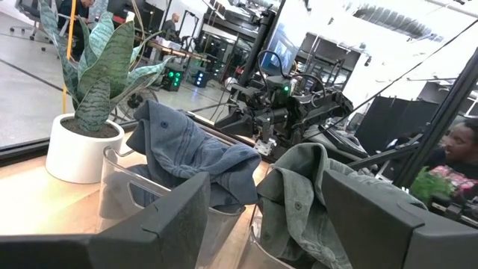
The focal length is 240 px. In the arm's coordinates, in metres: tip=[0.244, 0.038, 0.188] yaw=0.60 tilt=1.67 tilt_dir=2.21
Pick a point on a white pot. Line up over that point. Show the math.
White pot: pixel (75, 149)
Spot straight below the gripper: below the image
Error right in the image ≈ -0.202 m
Error up in the image ≈ 0.216 m
Image right, in the arm's axes = (cos(yaw), sin(yaw)) = (cos(0.60), sin(0.60)) = (0.825, 0.565)
Image up, in the arm's axes = (-sin(yaw), cos(yaw)) = (-0.565, 0.825)
Move = error right · image right + error up · image up = -0.202 · (0.825, 0.565) + 0.216 · (-0.565, 0.825) = (-0.289, 0.064) m
Goal = tip + move = (0.244, 0.038) + (-0.289, 0.064) = (-0.045, 0.102) m
Length of the move = √((-0.289)² + 0.064²) = 0.296 m
Lined up already (within 0.02 m)? 0.296 ≥ 0.02, so no
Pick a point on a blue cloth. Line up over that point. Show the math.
Blue cloth: pixel (183, 152)
Spot straight below the gripper: below the image
Error right in the image ≈ -0.060 m
Error up in the image ≈ 0.200 m
Image right, in the arm's axes = (cos(yaw), sin(yaw)) = (cos(0.60), sin(0.60)) = (0.825, 0.565)
Image up, in the arm's axes = (-sin(yaw), cos(yaw)) = (-0.565, 0.825)
Move = error right · image right + error up · image up = -0.060 · (0.825, 0.565) + 0.200 · (-0.565, 0.825) = (-0.162, 0.131) m
Goal = tip + move = (0.244, 0.038) + (-0.162, 0.131) = (0.082, 0.169) m
Length of the move = √((-0.162)² + 0.131²) = 0.208 m
Lined up already (within 0.02 m)? 0.208 ≥ 0.02, so no
